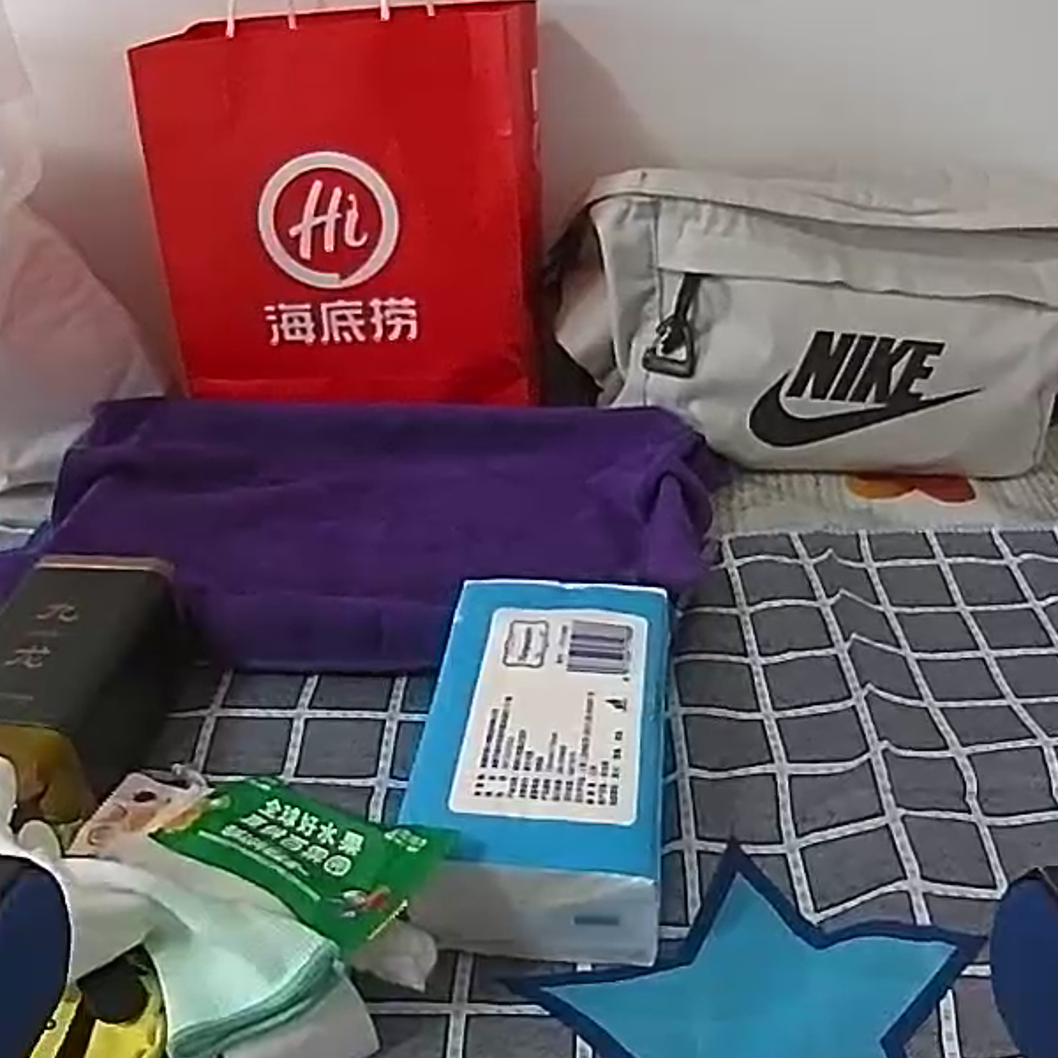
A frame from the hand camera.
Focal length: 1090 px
Q1. To tow the grey Nike bag at (808, 323) toward the nearer side edge of the picture, do you pull it left?
A1. no

Q2. For a product photo, which of the blue tissue pack or the grey Nike bag at (808, 323) would need the bigger light tent?
A2. the grey Nike bag

Q3. If a camera held a short fixed distance away must tile images to capture a whole object, which of the blue tissue pack or the grey Nike bag at (808, 323) would need fewer tiles?
A3. the blue tissue pack

